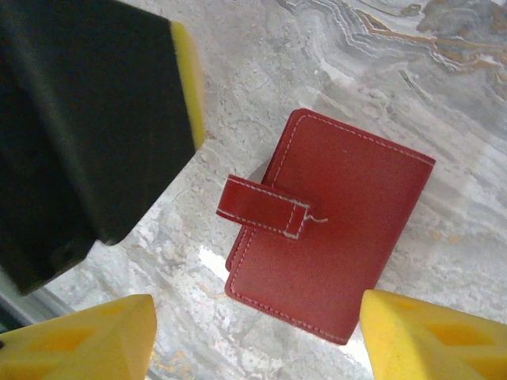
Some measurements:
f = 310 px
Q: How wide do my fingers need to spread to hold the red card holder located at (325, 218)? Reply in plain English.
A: Edge to edge, the red card holder located at (325, 218) spans 8.9 centimeters.
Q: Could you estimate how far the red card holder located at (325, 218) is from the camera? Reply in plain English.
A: The photo places the red card holder located at (325, 218) at a depth of 15.3 centimeters.
